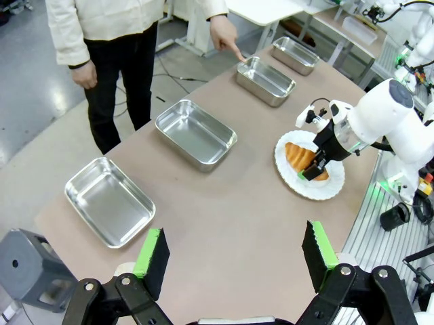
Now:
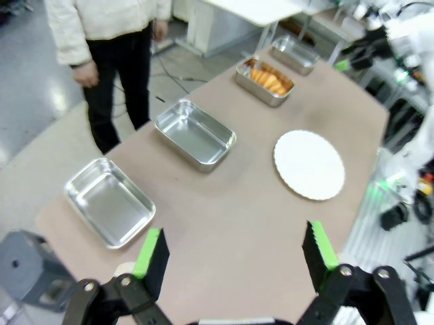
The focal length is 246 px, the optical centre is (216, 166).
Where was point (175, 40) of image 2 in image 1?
[175, 39]
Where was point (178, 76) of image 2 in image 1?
[178, 76]
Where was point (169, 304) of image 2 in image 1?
[169, 304]
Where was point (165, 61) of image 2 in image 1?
[165, 61]
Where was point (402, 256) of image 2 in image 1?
[402, 257]
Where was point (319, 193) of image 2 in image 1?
[320, 193]
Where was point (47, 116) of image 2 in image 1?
[47, 115]
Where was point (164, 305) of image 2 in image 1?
[164, 305]
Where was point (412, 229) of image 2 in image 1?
[413, 229]
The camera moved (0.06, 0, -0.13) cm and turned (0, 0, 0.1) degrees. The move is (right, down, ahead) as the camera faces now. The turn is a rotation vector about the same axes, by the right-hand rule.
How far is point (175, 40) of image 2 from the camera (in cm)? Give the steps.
In image 1: (175, 39)
Lens distortion: too large to triangulate
Estimated depth ≈ 226.5 cm
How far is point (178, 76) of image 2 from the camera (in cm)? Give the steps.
In image 1: (178, 76)
Lens distortion: too large to triangulate
Estimated depth ≈ 202.5 cm
